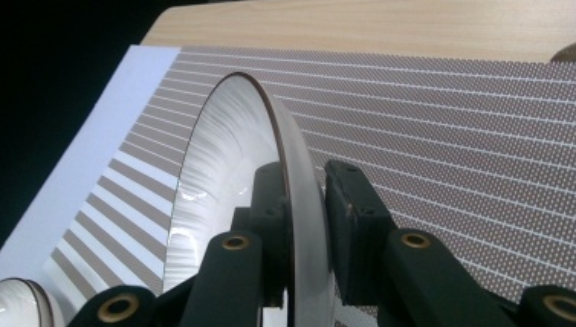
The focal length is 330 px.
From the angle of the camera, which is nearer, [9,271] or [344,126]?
[344,126]

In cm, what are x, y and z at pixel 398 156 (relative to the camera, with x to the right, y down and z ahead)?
(7.1, -0.4, 21.8)

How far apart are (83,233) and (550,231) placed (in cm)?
38.6

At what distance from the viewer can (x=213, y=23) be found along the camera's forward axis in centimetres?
43.9

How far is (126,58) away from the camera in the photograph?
470 mm

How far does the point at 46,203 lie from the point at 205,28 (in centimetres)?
30.4

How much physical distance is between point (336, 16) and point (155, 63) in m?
0.239

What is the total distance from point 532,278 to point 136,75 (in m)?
0.451

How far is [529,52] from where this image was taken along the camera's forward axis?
0.764ft

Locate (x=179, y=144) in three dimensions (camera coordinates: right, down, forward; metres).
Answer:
(-0.108, -0.019, 0.327)

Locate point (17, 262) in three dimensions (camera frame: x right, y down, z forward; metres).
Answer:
(-0.318, 0.116, 0.374)

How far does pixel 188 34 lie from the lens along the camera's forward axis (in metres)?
0.457

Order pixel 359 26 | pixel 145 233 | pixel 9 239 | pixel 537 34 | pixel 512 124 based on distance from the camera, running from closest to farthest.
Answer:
pixel 512 124
pixel 537 34
pixel 145 233
pixel 359 26
pixel 9 239

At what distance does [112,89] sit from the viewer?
45.0 cm

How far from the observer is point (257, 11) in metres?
0.404

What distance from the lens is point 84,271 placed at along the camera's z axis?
311mm

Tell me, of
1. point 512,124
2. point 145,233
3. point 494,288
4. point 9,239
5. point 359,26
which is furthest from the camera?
point 9,239

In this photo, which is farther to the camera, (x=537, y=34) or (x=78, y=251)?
(x=78, y=251)

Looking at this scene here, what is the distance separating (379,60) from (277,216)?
0.709ft

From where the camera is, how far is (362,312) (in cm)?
18.5

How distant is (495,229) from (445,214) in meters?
0.025

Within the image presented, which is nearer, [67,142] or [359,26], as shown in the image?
[359,26]

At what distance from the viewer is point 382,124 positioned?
0.233 metres
